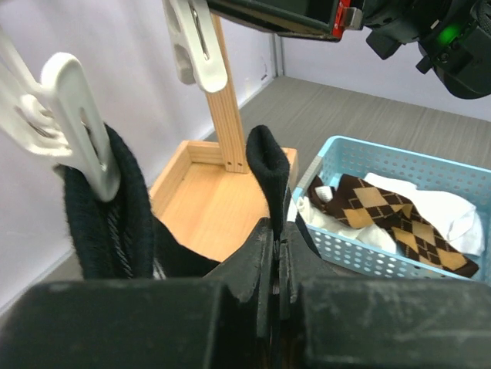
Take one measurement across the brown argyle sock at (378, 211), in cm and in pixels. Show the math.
Actual size ≈ 26.6 cm
Opposite edges: (315, 178), (476, 264)
Apparent size = √((476 - 315)² + (264 - 178)²) = 183 px
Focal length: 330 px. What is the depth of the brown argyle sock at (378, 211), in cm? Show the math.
Distance = focal length · actual size / apparent size = 330 · 26.6 / 183 = 48.0 cm
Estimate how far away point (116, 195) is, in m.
0.120
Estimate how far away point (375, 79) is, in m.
0.825
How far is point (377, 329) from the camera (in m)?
0.031
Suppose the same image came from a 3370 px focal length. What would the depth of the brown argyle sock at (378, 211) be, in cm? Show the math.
Distance = focal length · actual size / apparent size = 3370 · 26.6 / 183 = 489.8 cm
